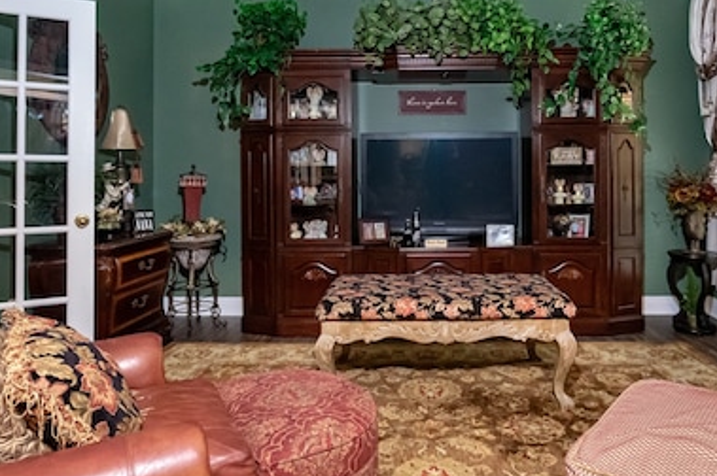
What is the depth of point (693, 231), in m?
4.01
